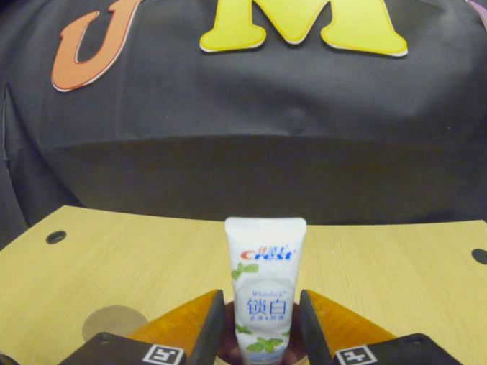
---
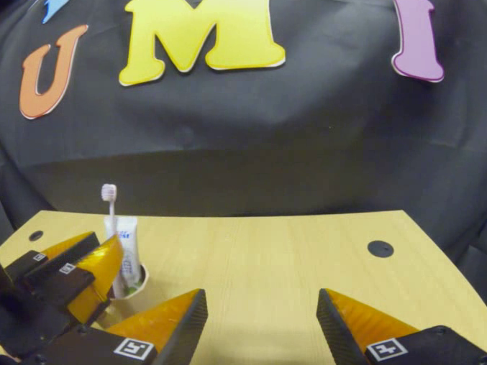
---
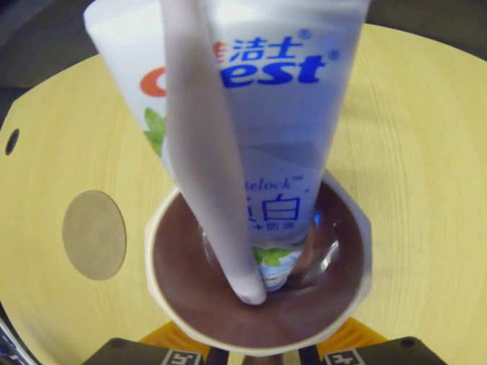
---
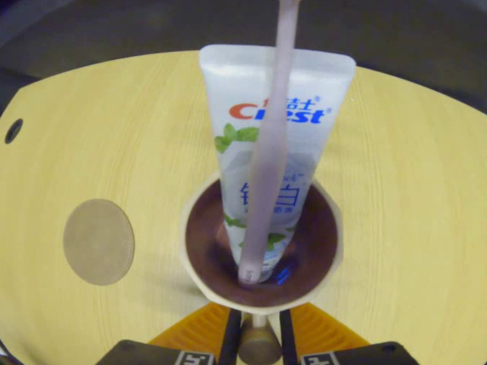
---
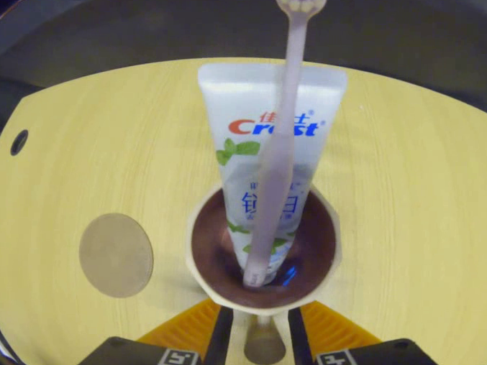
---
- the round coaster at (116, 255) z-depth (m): 0.227
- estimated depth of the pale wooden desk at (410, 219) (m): 0.237
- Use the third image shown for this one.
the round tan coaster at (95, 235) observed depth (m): 0.168
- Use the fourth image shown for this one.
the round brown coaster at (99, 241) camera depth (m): 0.223
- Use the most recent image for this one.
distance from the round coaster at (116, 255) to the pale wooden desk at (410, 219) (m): 0.355
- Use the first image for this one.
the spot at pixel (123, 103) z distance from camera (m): 0.453
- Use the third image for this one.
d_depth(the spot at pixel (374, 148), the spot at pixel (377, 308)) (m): 0.033
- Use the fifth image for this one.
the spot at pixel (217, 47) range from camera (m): 0.341
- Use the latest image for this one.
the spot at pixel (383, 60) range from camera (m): 0.300
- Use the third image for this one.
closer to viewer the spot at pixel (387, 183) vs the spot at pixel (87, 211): spot at pixel (387, 183)
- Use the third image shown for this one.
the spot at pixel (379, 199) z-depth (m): 0.149
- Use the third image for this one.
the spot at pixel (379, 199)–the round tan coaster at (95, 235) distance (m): 0.227
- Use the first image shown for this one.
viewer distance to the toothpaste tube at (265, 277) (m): 0.104
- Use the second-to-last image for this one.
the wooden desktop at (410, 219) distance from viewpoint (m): 0.236
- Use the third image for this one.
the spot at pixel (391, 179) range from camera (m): 0.151
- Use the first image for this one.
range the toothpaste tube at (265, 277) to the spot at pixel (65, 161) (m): 0.689
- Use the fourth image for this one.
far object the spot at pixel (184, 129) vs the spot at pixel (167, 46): spot at pixel (167, 46)
